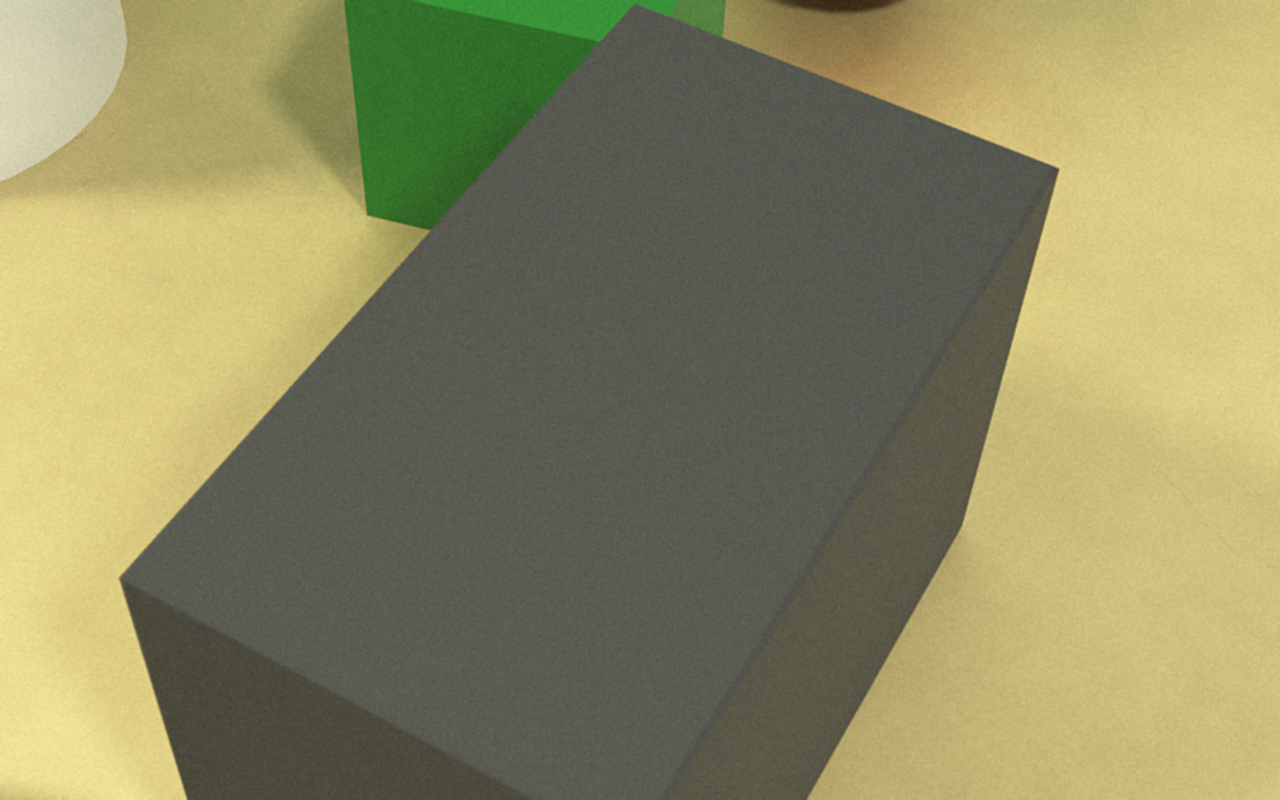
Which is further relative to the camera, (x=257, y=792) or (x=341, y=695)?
(x=257, y=792)

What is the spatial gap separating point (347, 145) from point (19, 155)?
0.06 m

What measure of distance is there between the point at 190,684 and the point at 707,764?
0.06 meters

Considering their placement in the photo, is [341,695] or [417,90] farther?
[417,90]

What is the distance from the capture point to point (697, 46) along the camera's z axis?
0.28 m

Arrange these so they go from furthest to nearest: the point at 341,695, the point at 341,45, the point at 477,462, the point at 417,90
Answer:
the point at 341,45, the point at 417,90, the point at 477,462, the point at 341,695

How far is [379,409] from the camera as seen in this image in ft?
0.78

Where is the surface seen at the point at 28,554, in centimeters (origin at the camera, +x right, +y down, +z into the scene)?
(-10.2, 2.6, 32.7)

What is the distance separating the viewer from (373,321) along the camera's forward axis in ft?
0.81

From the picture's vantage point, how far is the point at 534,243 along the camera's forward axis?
0.26 meters

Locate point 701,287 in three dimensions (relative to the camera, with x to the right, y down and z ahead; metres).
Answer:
(0.008, -0.015, 0.253)

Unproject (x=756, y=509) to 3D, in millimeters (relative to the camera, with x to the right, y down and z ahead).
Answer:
(14, 13, 230)

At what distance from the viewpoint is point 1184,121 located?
0.40m

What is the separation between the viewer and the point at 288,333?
35.9 cm

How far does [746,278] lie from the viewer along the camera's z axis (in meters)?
0.25

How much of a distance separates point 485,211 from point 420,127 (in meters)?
0.10

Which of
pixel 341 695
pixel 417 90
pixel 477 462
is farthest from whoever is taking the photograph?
pixel 417 90

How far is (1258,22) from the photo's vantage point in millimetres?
426

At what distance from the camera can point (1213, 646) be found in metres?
0.32

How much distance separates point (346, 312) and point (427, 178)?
1.16 inches

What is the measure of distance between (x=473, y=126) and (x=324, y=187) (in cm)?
4.5

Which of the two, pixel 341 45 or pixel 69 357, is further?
pixel 341 45

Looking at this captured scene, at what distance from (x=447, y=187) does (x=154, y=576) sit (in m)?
0.16
